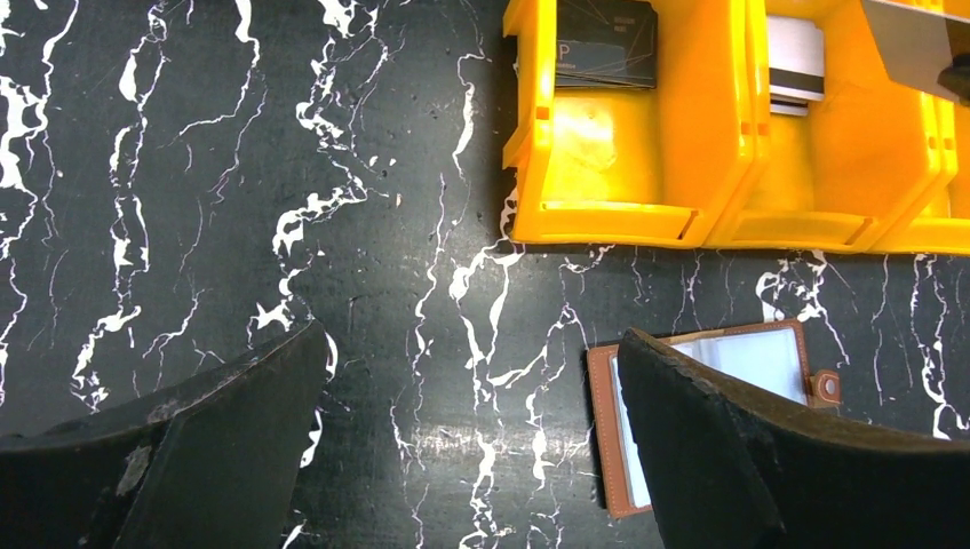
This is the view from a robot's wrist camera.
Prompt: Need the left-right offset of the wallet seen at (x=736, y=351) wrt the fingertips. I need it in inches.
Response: 6.8 inches to the right.

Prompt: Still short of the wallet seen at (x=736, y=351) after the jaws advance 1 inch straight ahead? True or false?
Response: True.

